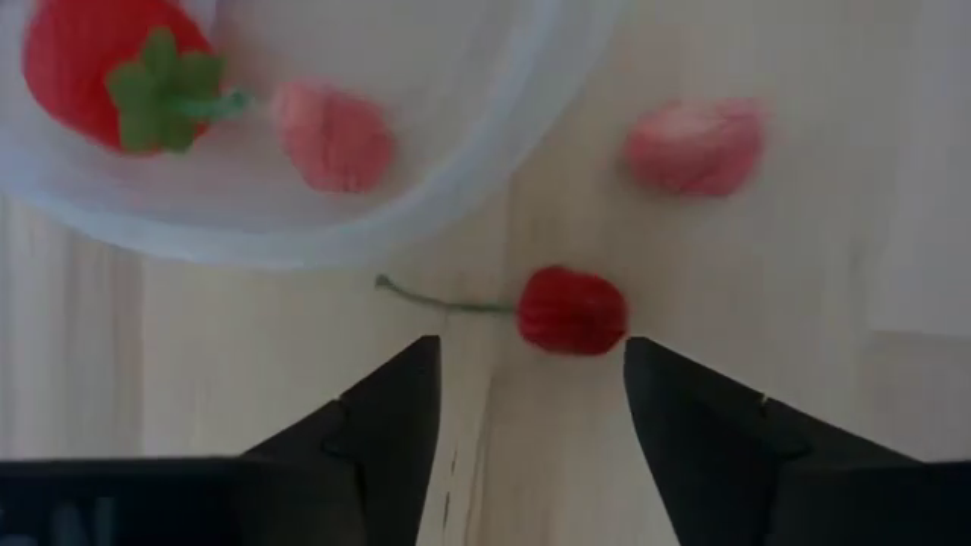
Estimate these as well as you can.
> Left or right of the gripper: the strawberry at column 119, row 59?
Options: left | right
left
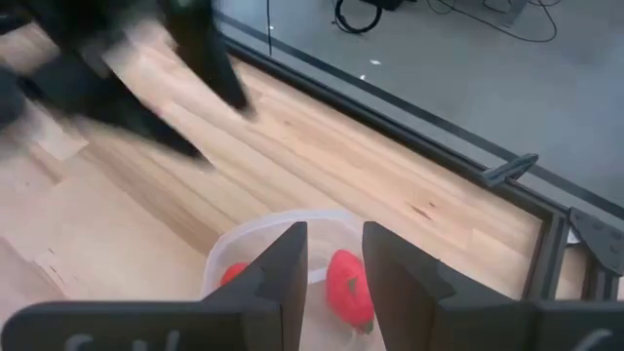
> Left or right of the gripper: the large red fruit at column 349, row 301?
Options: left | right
right
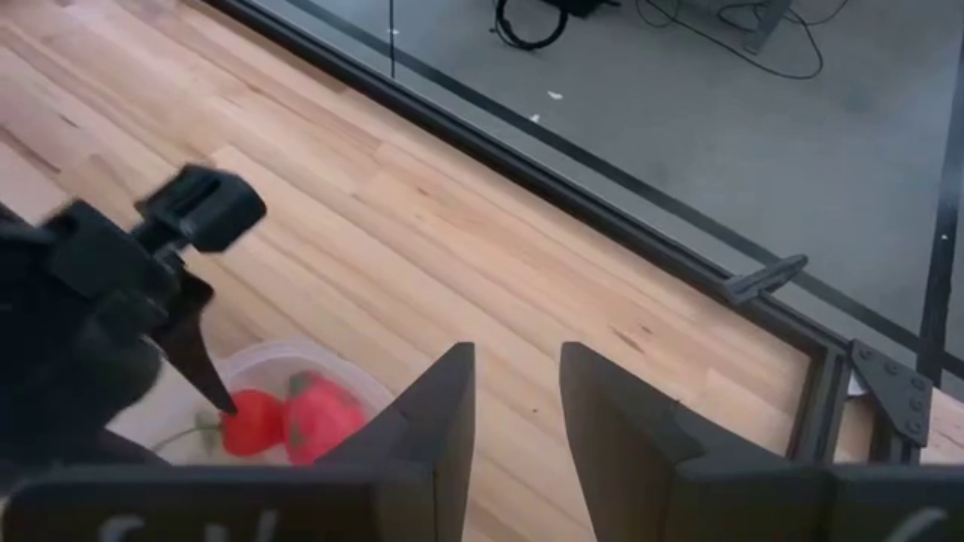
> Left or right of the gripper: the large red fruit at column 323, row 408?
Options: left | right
left
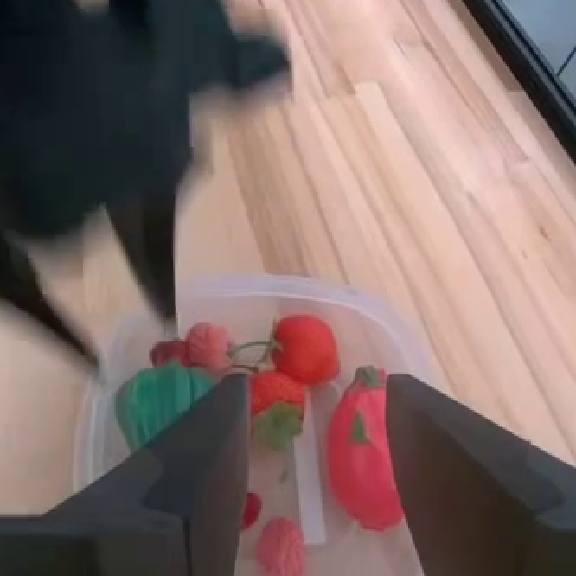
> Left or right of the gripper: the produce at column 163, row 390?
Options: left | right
left
